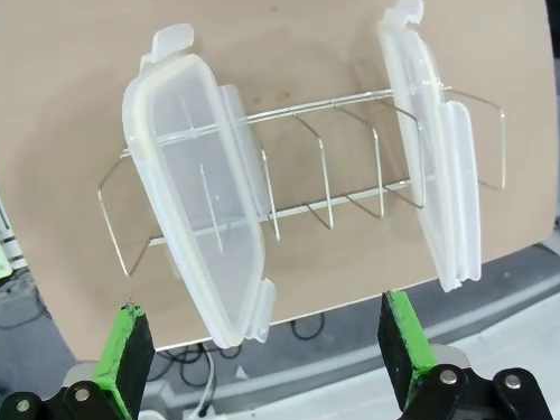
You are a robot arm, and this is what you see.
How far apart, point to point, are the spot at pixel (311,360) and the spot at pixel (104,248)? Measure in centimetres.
Around 137.0 centimetres
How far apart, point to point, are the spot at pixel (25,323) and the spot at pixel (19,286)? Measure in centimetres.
Around 16.4 centimetres
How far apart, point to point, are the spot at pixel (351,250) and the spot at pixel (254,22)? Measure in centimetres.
Around 23.1 centimetres
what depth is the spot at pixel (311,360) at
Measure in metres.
Around 1.572 metres
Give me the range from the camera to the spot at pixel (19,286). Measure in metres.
Around 1.259 metres
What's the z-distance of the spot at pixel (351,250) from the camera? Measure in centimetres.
Around 39.9 centimetres
